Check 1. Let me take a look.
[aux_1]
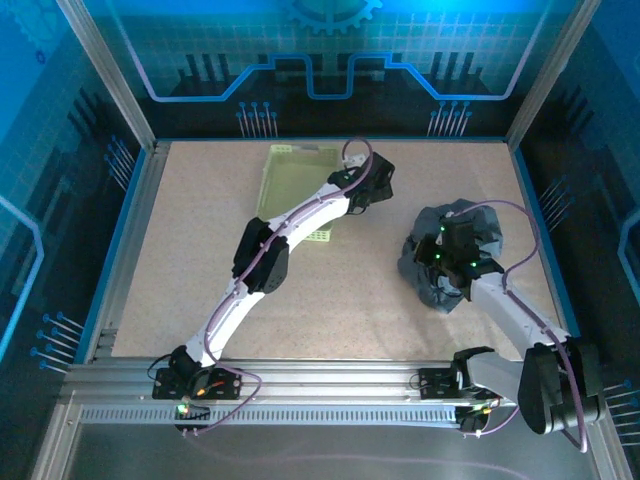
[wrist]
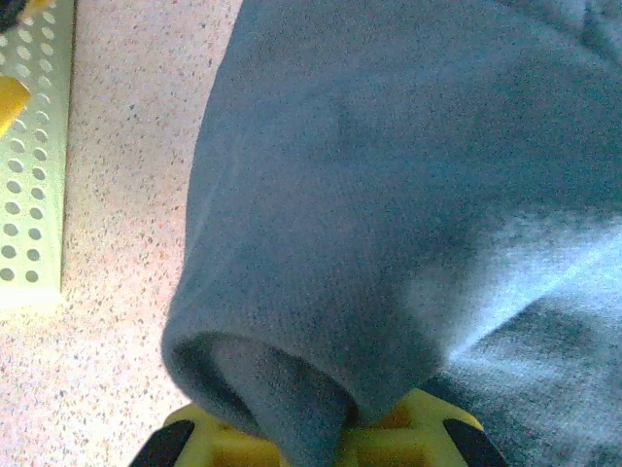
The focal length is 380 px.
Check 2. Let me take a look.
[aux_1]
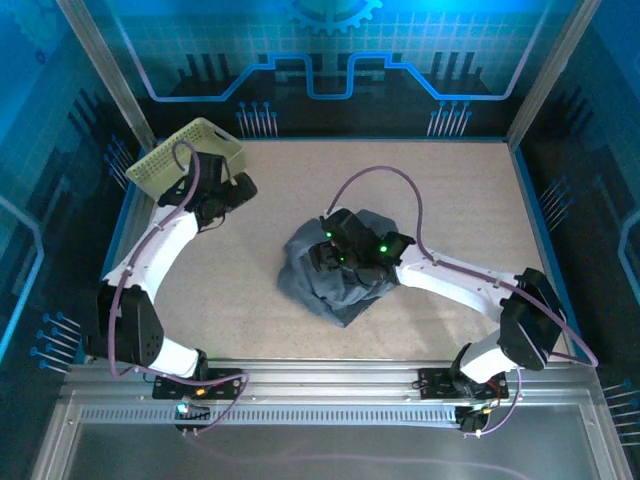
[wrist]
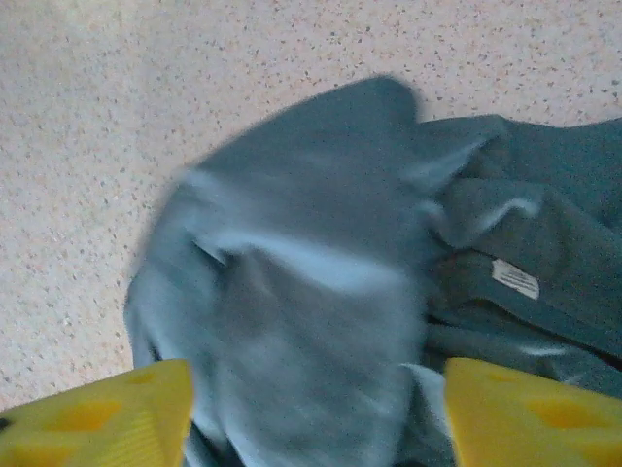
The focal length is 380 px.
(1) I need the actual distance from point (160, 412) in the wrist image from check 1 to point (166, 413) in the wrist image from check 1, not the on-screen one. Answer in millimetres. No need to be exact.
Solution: 4 mm
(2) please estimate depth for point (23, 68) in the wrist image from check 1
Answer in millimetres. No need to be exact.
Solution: 328 mm
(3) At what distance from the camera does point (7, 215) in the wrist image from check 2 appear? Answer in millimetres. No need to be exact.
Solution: 299 mm
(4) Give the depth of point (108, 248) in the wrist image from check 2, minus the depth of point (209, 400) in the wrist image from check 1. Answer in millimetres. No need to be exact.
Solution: 217 mm
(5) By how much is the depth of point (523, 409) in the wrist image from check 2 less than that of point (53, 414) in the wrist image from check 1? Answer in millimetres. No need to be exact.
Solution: 189 mm
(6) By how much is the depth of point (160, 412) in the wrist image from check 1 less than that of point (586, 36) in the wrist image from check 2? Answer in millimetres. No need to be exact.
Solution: 36 mm
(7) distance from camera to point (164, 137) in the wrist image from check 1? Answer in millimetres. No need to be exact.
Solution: 258 mm
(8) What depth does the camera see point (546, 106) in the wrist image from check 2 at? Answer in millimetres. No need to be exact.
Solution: 248 mm
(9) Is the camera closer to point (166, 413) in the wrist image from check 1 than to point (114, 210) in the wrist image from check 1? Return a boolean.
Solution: true
